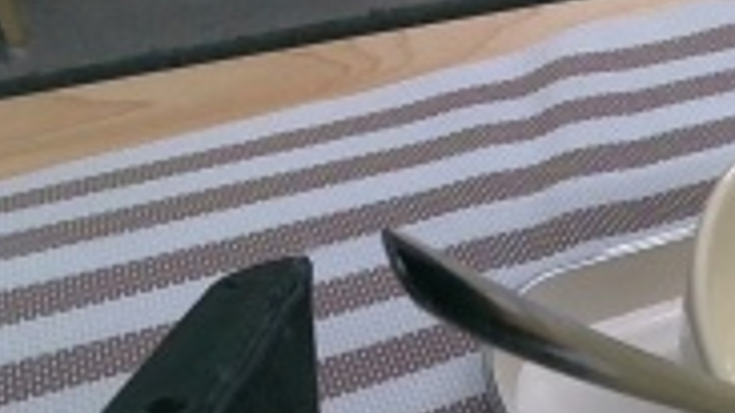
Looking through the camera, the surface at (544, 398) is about 20.0 centimeters away.
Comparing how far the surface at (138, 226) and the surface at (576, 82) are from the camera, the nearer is the surface at (138, 226).
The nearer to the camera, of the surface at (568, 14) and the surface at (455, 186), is the surface at (455, 186).
